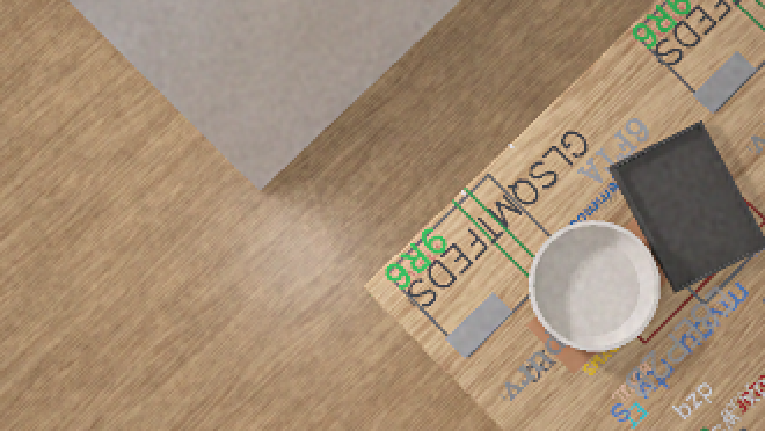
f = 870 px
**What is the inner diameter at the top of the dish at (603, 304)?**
113 mm.

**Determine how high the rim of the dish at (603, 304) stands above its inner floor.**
20 mm.

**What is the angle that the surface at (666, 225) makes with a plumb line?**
89 degrees.

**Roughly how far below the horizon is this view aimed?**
80 degrees.

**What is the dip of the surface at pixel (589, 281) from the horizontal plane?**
0 degrees.

